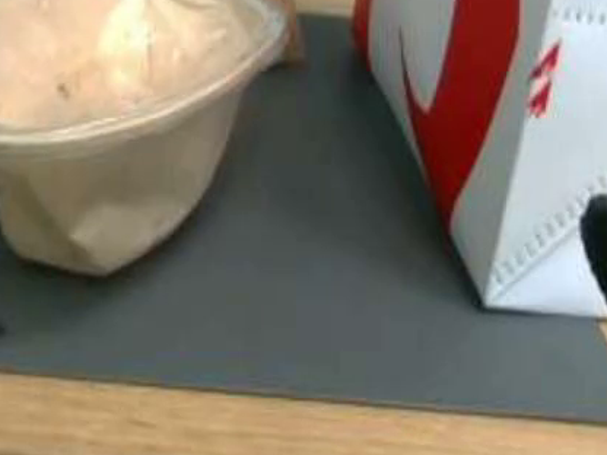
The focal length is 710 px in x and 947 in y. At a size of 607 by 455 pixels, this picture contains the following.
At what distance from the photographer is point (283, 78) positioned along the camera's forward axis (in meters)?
0.482

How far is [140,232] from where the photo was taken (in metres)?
0.272

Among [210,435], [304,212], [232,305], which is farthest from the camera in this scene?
[304,212]

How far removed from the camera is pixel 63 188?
23.8 cm

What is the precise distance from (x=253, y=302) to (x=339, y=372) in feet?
0.147

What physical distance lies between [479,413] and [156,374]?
0.108 meters

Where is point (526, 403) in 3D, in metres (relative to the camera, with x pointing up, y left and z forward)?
(-0.044, -0.074, 0.250)

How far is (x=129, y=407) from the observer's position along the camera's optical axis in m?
0.226

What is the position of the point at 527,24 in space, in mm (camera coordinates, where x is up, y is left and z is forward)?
(56, -80, 264)

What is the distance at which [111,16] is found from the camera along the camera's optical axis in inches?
14.49

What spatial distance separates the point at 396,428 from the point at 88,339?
0.358 ft

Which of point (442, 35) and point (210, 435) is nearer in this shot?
point (210, 435)

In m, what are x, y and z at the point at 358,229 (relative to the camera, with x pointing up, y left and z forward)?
(0.000, -0.024, 0.333)

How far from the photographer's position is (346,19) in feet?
1.985

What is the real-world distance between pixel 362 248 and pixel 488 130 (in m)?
0.067

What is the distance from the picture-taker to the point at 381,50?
1.440 ft

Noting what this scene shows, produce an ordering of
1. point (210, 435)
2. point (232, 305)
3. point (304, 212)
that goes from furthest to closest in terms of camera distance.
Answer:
1. point (304, 212)
2. point (232, 305)
3. point (210, 435)

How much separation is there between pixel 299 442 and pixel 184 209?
10.0 cm

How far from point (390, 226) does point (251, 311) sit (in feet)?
0.297

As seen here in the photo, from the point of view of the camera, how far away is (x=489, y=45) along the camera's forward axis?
290 millimetres

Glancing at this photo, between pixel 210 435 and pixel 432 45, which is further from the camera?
pixel 432 45

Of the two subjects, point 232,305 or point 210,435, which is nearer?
point 210,435

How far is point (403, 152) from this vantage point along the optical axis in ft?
1.331
